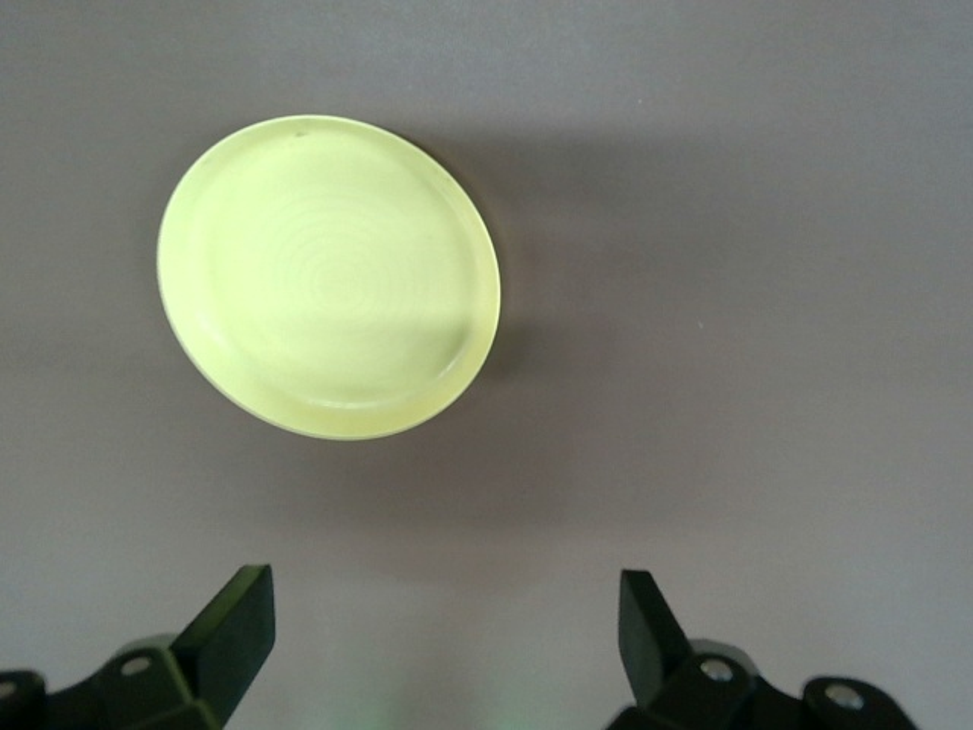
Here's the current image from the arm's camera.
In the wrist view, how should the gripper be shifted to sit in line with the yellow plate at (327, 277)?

Left by 8.0 centimetres, up by 9.0 centimetres.

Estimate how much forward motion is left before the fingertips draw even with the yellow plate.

18.4 centimetres.

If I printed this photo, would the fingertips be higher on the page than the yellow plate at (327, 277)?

No.

